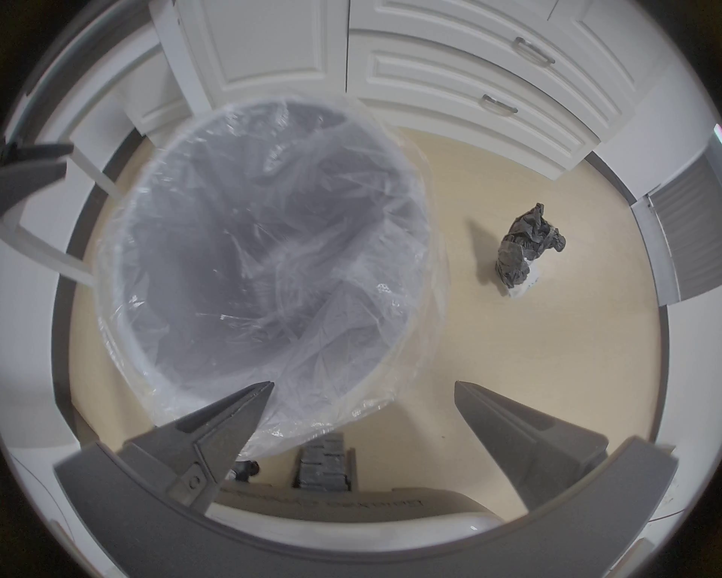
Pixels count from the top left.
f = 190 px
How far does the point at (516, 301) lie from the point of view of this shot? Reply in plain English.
From where the picture was taken, the point at (516, 301) is about 359 millimetres away.
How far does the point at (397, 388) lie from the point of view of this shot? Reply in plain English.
From where the picture was taken, the point at (397, 388) is about 301 millimetres away.
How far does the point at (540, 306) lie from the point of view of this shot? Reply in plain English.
From where the picture was taken, the point at (540, 306) is about 361 millimetres away.
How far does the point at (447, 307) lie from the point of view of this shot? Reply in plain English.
From where the picture was taken, the point at (447, 307) is about 346 millimetres away.
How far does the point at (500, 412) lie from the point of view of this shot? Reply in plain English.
From where the picture was taken, the point at (500, 412) is about 54 millimetres away.
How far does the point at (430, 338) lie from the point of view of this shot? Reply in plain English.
From where the picture was taken, the point at (430, 338) is about 324 millimetres away.
